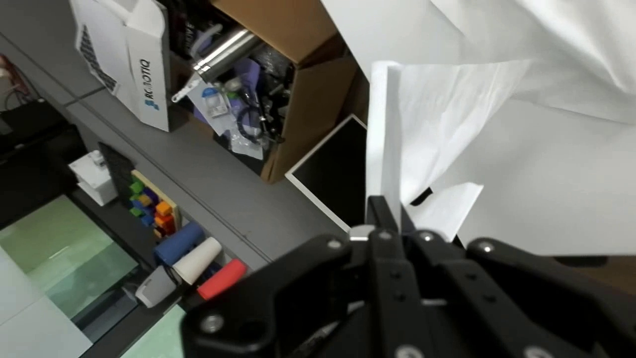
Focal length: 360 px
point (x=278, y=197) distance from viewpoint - 53.3 in
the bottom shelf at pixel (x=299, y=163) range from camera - bottom shelf not found
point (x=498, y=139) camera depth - 19.6 in
